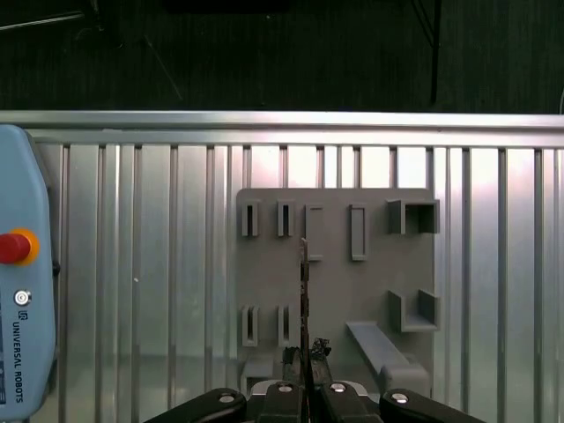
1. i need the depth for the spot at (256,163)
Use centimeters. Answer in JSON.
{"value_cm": 37.8}
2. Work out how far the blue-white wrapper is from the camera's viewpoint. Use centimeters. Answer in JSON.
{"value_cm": null}
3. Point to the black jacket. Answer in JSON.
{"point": null}
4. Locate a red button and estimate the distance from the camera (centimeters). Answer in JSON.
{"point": [16, 248], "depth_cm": 32.2}
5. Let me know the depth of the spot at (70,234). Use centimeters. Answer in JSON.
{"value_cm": 37.4}
